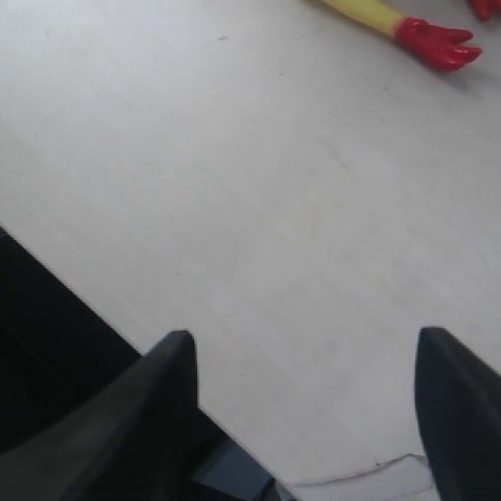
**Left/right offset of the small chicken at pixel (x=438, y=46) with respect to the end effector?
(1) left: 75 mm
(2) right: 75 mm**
(2)

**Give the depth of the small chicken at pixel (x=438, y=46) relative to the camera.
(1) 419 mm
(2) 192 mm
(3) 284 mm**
(3)

